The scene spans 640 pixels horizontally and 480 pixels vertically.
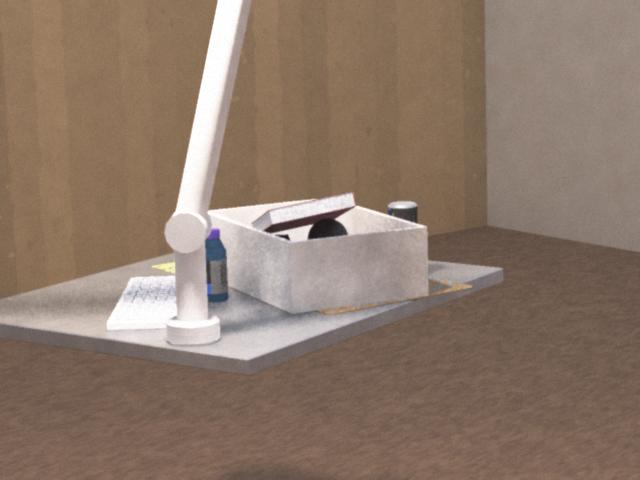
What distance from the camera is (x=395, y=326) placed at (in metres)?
6.114

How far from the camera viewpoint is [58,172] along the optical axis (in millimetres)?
6581

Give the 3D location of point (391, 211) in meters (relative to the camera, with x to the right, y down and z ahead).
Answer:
(0.128, -0.051, 3.389)

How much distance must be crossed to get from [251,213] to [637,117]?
3.879 m

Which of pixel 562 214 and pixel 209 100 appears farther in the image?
pixel 562 214

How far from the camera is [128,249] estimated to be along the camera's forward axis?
6.799 metres

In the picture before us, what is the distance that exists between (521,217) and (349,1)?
46.05 inches

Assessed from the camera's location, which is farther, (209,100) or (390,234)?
(390,234)

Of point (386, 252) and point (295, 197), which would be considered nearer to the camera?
point (386, 252)

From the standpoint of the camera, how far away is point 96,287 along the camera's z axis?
342.6 centimetres

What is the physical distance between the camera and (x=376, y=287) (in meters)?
3.216

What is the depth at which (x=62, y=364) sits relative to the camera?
5751 millimetres

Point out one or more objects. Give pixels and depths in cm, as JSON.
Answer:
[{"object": "keyboard", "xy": [145, 304], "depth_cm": 319.1}, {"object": "bottle", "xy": [216, 268], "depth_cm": 326.0}]

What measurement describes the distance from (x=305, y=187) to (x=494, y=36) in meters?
1.077

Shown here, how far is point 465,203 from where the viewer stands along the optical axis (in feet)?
25.524

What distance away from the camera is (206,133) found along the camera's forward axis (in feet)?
9.548

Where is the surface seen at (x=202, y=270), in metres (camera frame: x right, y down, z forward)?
(-0.184, 0.048, 2.963)

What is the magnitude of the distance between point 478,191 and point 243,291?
4.564m
